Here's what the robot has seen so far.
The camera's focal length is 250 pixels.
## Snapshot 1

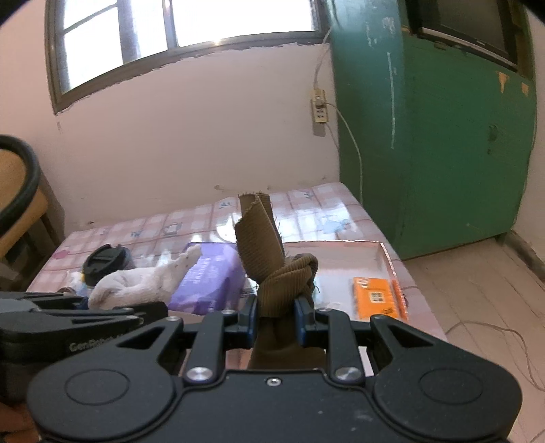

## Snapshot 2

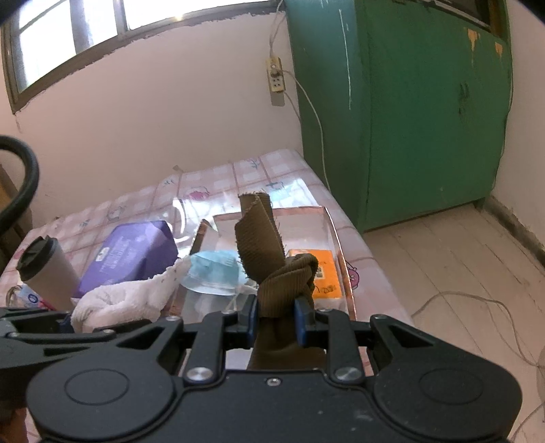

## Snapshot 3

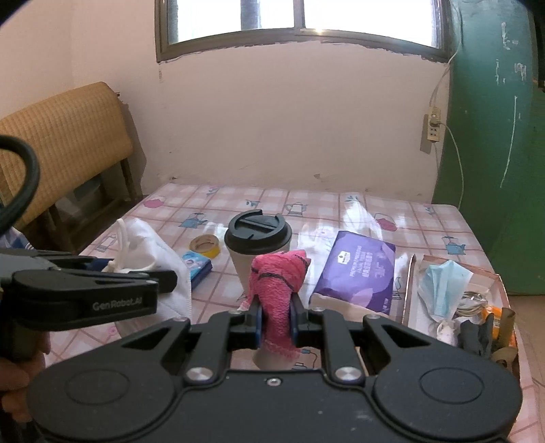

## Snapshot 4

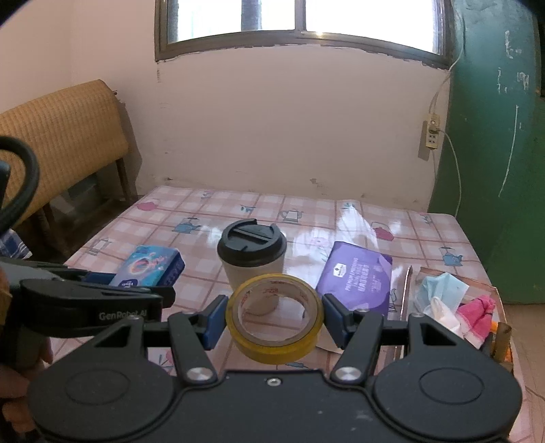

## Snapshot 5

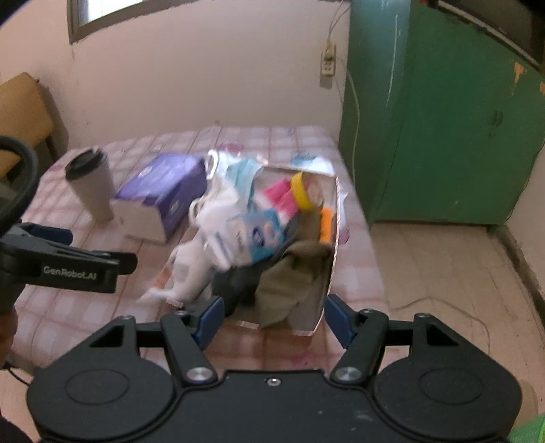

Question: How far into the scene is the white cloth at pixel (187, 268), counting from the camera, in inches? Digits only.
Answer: 11.1

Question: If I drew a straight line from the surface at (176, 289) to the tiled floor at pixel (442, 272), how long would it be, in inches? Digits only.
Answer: 38.2

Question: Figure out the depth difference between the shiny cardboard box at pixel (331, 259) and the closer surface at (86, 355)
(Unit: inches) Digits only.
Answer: 9.8

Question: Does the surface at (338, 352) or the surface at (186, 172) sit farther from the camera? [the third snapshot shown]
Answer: surface at (186, 172)

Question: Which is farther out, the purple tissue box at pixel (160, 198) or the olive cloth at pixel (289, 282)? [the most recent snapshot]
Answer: purple tissue box

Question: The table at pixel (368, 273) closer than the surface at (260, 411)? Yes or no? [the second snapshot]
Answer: no

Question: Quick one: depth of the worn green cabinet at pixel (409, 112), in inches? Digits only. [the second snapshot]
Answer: 23.2

